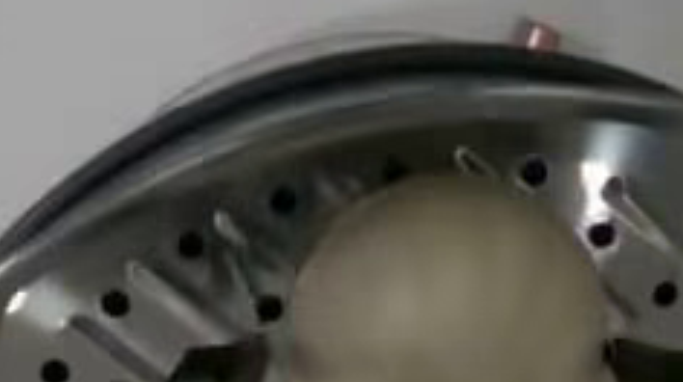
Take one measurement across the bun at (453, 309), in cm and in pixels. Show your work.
True size ~ 8.2 cm
Edges: (287, 309), (614, 309)
Apparent size = 614 - 287 = 327 px
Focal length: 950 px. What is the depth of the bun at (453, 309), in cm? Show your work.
Depth = focal length * true size / apparent size = 950 * 8.2 / 327 = 23.8 cm
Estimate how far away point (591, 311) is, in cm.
23.5
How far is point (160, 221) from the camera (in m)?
0.22
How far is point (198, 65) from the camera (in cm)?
36.7
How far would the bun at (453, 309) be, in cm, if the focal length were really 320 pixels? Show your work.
Depth = focal length * true size / apparent size = 320 * 8.2 / 327 = 8.0 cm
